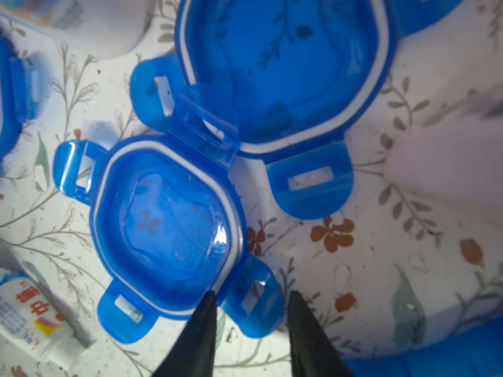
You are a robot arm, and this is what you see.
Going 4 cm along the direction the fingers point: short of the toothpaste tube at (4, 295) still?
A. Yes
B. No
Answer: B
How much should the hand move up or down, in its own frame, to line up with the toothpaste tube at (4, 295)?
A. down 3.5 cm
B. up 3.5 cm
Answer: A
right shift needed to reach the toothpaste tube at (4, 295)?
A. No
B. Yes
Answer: A
